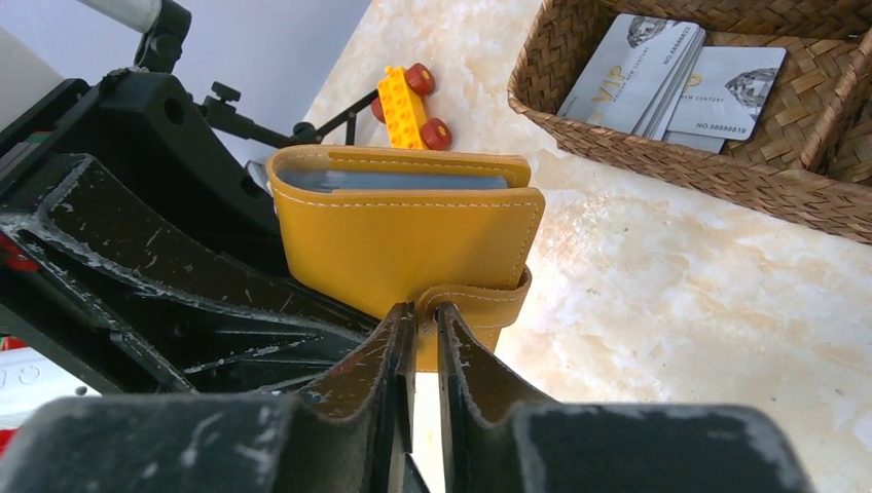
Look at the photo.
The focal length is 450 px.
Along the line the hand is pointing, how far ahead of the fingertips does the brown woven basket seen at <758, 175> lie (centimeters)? 5.9 cm.
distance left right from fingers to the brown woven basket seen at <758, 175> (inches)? 5.4 in to the right.
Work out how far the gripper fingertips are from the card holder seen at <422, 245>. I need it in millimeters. 31 mm.
